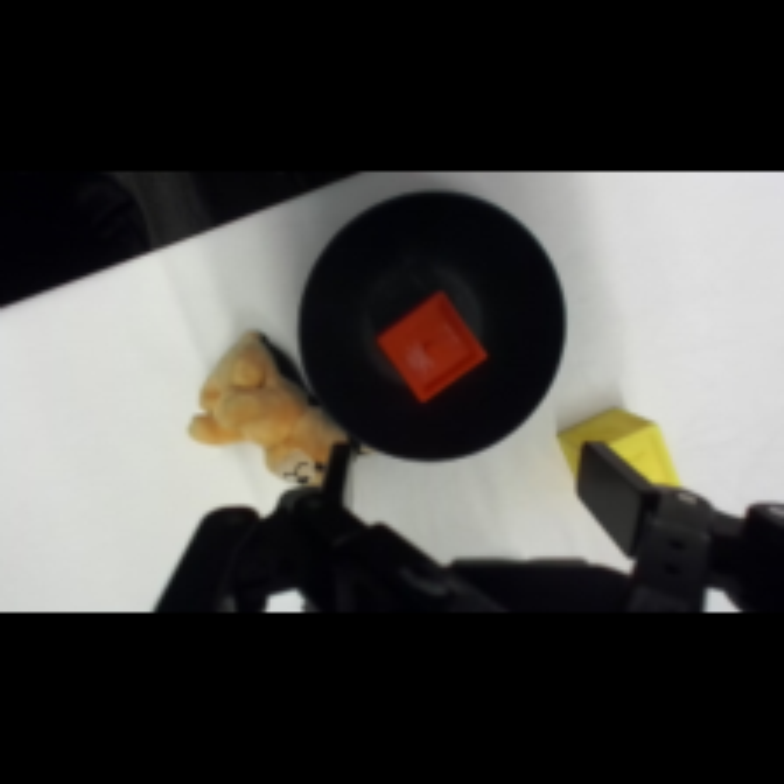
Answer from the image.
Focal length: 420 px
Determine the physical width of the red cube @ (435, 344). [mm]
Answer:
61 millimeters
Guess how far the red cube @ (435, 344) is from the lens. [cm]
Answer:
32.8 centimeters
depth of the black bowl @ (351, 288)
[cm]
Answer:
31.8 centimeters
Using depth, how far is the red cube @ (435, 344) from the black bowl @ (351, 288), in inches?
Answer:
3.0 inches
